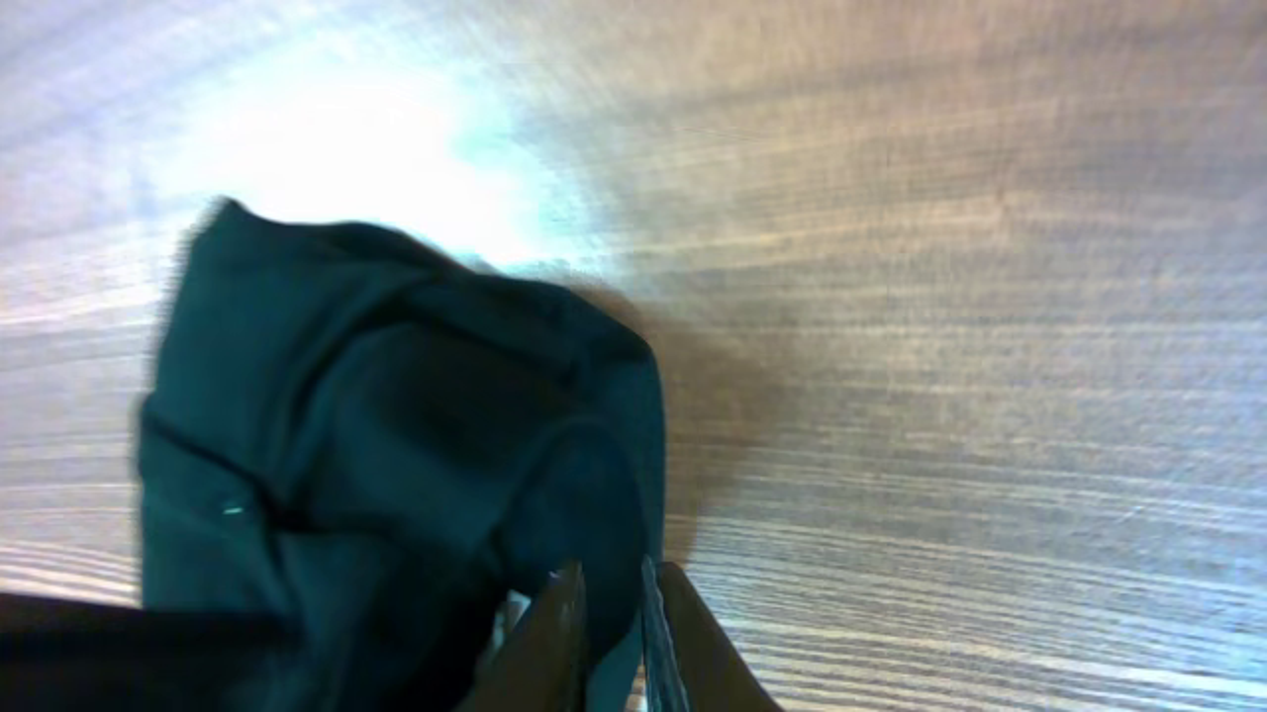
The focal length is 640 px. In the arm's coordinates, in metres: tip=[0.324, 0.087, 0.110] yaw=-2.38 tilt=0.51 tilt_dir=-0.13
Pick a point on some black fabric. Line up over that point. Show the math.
Black fabric: pixel (402, 445)
Spot straight below the gripper: (753, 448)
Offset right in the picture ~ -0.104 m
Offset up in the picture ~ 0.001 m
Picture right, in the arm's axes = (cos(yaw), sin(yaw)) = (cos(-2.38), sin(-2.38)) = (-0.724, -0.690)
Picture up, in the arm's axes = (-sin(yaw), cos(yaw)) = (0.690, -0.724)
Move = offset right * picture right + offset up * picture up = -0.104 * (-0.724, -0.690) + 0.001 * (0.690, -0.724) = (0.076, 0.071) m
Goal = tip + move = (0.324, 0.087) + (0.076, 0.071) = (0.400, 0.158) m
Length of the move = sqrt(0.076**2 + 0.071**2) = 0.104 m
Lined up to begin with (within 0.02 m)? 0.104 >= 0.02, so no
